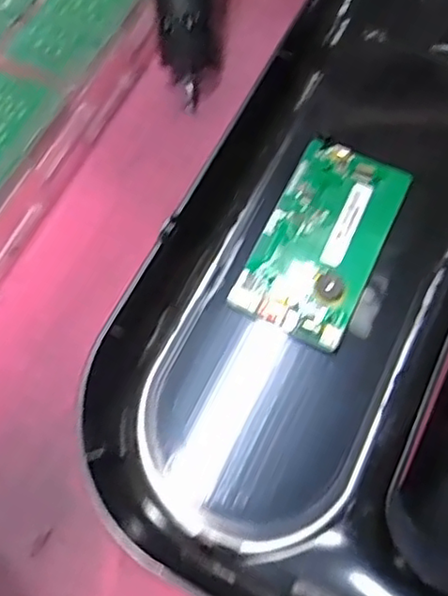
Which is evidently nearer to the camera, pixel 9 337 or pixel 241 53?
pixel 9 337

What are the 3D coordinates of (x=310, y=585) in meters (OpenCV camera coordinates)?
(0.037, 0.118, 0.279)

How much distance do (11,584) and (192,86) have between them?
10.56 inches

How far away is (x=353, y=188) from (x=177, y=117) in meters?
0.116

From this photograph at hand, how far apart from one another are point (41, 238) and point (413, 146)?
29.1 centimetres

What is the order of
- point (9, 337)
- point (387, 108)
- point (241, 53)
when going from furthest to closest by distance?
point (387, 108) > point (241, 53) > point (9, 337)

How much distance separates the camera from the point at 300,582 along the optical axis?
0.280m

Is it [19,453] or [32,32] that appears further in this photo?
[32,32]

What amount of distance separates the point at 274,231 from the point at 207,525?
14.4cm

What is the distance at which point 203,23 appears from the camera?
34.6 cm

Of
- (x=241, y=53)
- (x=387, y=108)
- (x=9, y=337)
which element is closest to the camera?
(x=9, y=337)

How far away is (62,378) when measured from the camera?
337mm

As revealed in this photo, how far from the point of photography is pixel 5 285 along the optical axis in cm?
34.6

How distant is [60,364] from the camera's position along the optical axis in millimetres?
339

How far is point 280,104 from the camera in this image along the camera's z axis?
41.3 centimetres

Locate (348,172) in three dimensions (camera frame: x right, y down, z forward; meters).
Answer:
(0.070, -0.071, 0.337)

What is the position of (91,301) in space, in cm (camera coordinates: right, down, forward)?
(-7.2, 0.0, 34.8)

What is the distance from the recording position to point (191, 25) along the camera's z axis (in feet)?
1.107

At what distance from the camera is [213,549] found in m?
0.287

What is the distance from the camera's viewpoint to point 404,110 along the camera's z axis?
458mm

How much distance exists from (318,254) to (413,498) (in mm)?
232

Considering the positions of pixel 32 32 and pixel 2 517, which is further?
pixel 32 32

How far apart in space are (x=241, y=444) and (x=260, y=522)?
0.036 metres
